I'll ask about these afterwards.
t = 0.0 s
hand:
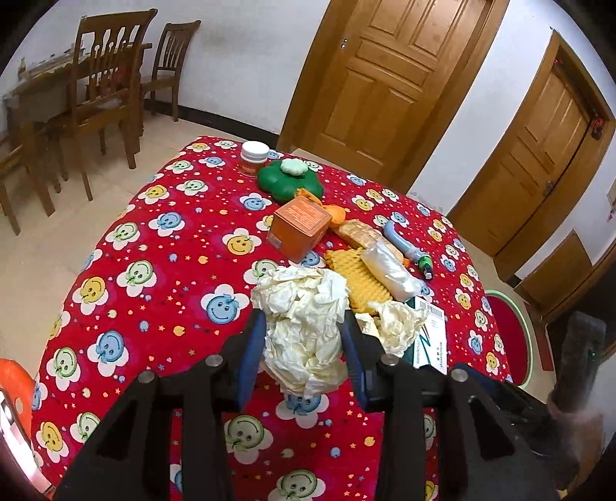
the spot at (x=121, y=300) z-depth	0.16 m
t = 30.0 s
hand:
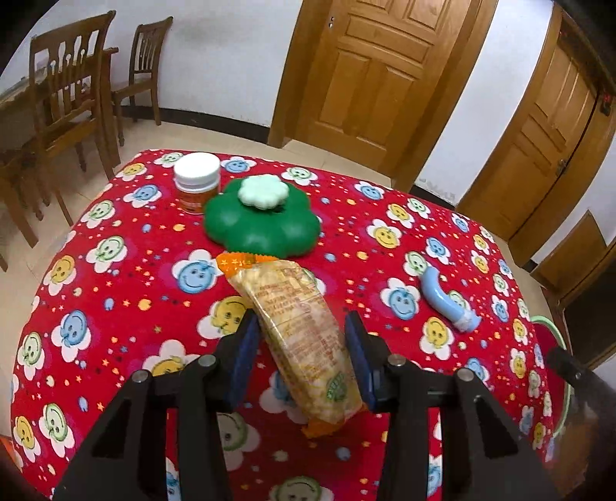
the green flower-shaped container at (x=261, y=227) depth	0.17 m
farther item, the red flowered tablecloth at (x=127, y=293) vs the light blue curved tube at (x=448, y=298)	The light blue curved tube
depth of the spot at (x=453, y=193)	1.30 m
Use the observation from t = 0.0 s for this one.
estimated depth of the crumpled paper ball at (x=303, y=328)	0.11 m
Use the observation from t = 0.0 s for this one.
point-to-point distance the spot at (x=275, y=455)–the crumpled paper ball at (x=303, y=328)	0.11 m
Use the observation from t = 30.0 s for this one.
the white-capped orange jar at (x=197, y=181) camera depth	0.17 m
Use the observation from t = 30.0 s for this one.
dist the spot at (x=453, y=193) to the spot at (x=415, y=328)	1.51 m
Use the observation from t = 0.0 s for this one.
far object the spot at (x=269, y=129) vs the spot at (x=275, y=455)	The spot at (x=269, y=129)
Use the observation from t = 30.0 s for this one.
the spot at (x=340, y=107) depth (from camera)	1.33 m
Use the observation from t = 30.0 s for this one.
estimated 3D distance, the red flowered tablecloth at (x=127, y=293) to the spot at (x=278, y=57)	1.46 m
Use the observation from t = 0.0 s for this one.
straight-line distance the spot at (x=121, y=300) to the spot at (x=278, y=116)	1.63 m
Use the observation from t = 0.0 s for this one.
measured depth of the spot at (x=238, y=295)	0.20 m
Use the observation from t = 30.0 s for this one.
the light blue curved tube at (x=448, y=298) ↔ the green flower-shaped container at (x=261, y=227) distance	0.16 m
